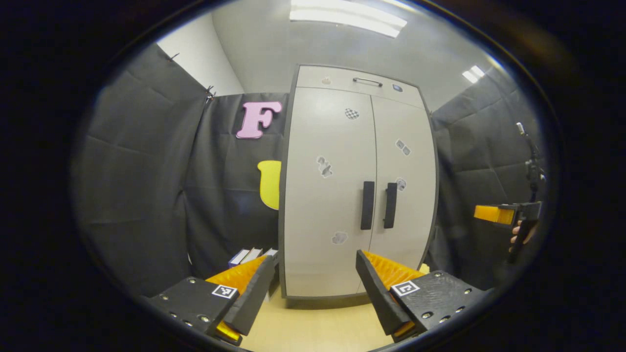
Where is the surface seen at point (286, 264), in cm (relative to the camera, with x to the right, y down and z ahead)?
(-7.9, 30.2, 40.4)

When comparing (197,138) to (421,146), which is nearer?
(421,146)

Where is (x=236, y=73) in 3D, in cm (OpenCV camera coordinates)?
(-120.8, -188.7, 173.2)

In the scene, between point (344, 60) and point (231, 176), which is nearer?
point (231, 176)

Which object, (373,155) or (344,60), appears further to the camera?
(344,60)

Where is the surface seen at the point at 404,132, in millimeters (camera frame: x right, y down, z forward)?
(320, -178, 451)

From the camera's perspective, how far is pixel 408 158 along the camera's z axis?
0.443 m

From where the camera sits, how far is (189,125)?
738mm

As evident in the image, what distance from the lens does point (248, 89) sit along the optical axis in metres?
2.208

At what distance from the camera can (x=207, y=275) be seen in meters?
0.696

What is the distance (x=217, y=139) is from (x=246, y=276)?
1.044 meters

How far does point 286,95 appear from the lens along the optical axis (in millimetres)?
1043

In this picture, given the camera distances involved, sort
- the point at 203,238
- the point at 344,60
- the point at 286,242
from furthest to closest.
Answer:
the point at 344,60, the point at 203,238, the point at 286,242

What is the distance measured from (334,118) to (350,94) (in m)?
0.134

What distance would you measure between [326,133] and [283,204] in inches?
10.17

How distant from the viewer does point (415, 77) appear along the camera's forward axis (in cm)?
153.0

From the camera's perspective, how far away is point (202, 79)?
3.455 feet

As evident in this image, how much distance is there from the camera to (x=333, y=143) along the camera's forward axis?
0.437 m

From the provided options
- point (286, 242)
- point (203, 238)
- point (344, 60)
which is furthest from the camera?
point (344, 60)

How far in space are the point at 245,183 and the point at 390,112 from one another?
85.0 cm

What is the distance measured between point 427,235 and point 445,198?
459 mm

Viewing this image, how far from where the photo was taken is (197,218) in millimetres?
749

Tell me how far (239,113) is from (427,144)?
3.704 ft
